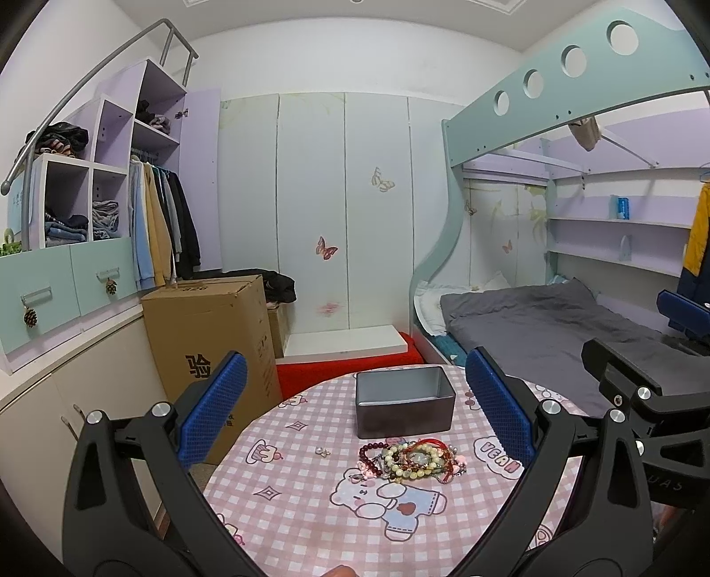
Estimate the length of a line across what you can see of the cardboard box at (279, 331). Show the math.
Physical span ≈ 26.6 cm
Endpoints: (276, 303), (283, 357)
Span in the image = √((283 − 276)² + (357 − 303)²) = 54 px
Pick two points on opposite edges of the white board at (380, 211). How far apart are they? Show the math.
Physical span ≈ 38.3 cm
Endpoints: (346, 212), (412, 211)
Span in the image = √((412 − 346)² + (212 − 211)²) = 66 px
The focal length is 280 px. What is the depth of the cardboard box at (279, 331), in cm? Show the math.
Depth = focal length × physical span ÷ span in the image = 280 × 26.6 ÷ 54 = 137.9 cm
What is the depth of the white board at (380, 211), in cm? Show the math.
Depth = focal length × physical span ÷ span in the image = 280 × 38.3 ÷ 66 = 162.5 cm
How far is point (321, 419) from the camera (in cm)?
39.9
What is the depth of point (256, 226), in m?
1.472
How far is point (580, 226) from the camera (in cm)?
136.2
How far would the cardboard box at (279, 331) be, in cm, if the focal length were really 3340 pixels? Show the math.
Depth = focal length × physical span ÷ span in the image = 3340 × 26.6 ÷ 54 = 1645.3 cm
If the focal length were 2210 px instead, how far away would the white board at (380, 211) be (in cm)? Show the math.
Depth = focal length × physical span ÷ span in the image = 2210 × 38.3 ÷ 66 = 1282.5 cm
